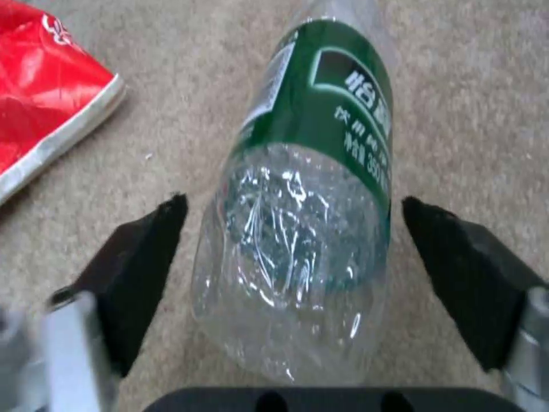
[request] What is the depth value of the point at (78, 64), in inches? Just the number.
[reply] 6.8
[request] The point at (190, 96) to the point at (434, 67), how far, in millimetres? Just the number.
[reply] 161
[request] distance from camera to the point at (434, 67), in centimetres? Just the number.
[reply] 17.6
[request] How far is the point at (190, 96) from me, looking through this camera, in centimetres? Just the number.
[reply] 19.1
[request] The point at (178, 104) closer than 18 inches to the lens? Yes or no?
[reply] Yes.
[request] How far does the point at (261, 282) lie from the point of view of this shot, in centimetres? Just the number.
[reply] 8.0
